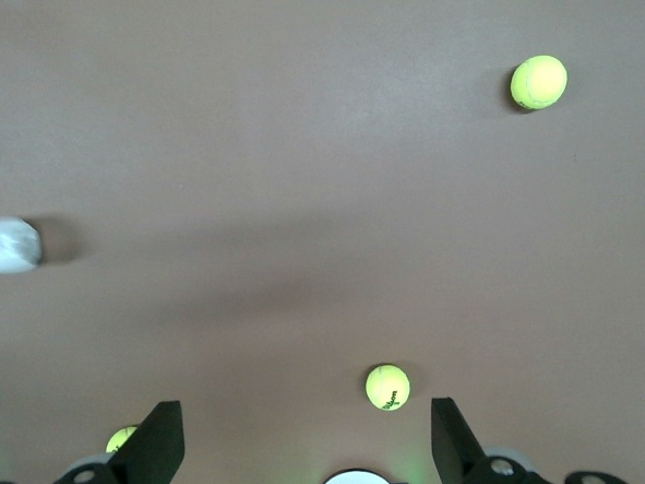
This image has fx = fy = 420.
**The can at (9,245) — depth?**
About 22.6 inches.

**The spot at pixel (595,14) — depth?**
About 21.9 inches.

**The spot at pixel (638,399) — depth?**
About 26.6 inches.

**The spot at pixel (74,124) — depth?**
About 24.7 inches.

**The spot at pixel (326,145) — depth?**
About 24.2 inches.

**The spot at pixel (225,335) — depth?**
About 27.1 inches.

